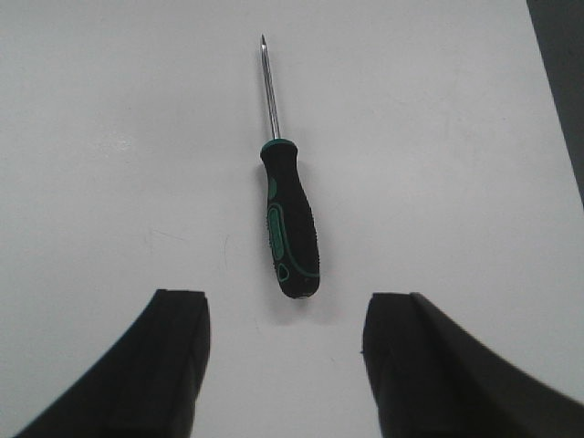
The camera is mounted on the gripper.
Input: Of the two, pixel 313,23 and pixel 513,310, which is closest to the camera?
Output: Pixel 513,310
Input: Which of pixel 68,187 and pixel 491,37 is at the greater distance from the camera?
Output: Pixel 491,37
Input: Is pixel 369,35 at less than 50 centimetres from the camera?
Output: Yes
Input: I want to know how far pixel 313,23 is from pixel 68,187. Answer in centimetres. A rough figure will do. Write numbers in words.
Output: Twenty-three centimetres
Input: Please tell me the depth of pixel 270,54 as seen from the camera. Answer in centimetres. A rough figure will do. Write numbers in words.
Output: Thirty-seven centimetres
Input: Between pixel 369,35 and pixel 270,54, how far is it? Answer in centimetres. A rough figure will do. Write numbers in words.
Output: Eight centimetres
